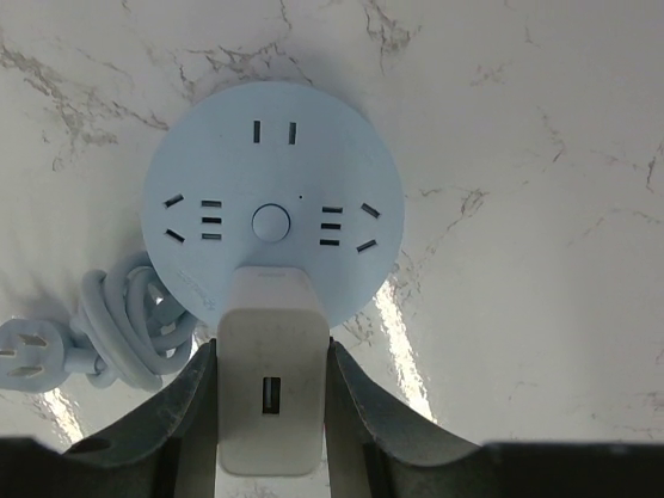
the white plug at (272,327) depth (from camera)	13.0 centimetres.
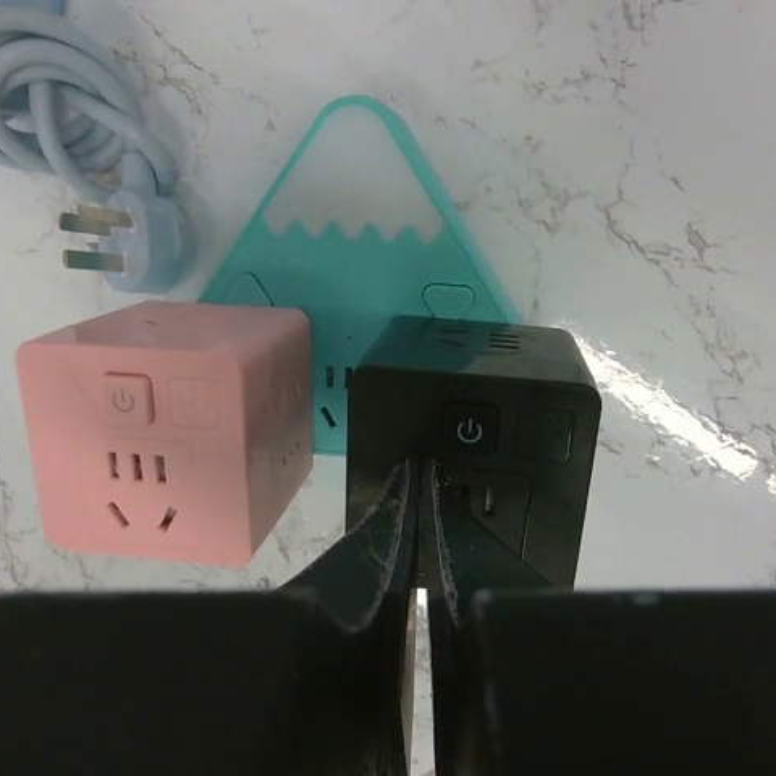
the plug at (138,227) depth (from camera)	22.1 centimetres.
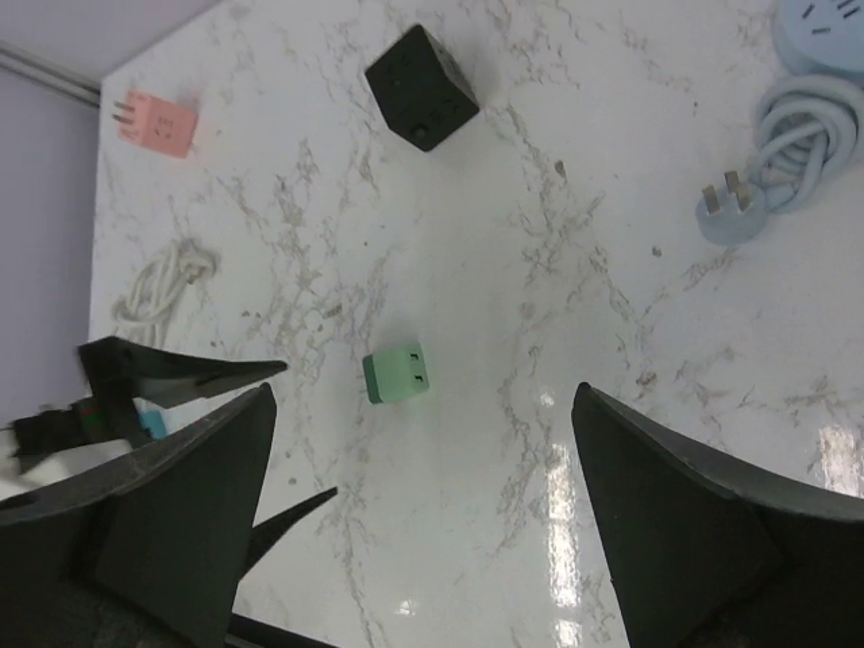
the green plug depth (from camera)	42.0 centimetres.
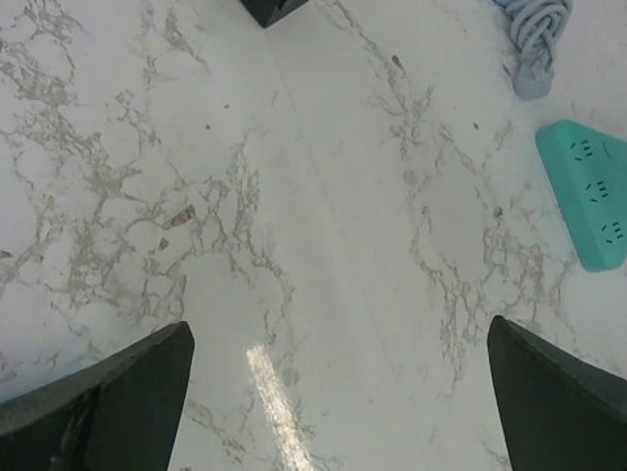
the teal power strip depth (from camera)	49.2 centimetres.
